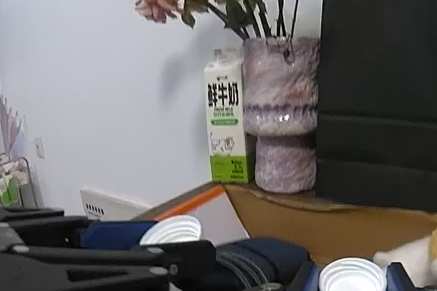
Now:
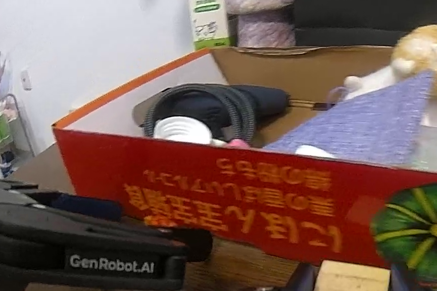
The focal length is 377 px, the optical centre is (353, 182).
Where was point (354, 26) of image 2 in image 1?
[379, 163]
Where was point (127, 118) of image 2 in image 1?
hidden
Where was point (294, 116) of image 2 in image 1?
hidden
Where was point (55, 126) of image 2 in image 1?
hidden
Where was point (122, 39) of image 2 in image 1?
[136, 131]
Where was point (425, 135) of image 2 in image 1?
out of view
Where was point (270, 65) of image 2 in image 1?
[289, 216]
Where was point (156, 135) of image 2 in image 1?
out of view
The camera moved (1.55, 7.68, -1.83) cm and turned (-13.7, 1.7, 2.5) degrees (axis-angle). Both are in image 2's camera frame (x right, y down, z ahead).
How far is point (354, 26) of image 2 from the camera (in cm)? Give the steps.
Same point in image 1: (379, 163)
Lens distortion: too large to triangulate
Depth ≈ 50.9 cm
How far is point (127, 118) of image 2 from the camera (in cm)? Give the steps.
Same point in image 1: hidden, so can't triangulate
Depth ≈ 29.3 cm
